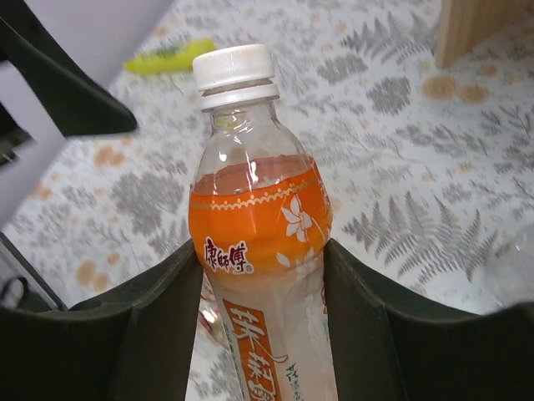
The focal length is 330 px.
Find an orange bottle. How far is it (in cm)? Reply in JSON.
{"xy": [260, 213], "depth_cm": 11.3}
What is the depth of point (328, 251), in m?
0.131
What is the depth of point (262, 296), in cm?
11.9
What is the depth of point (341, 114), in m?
0.454
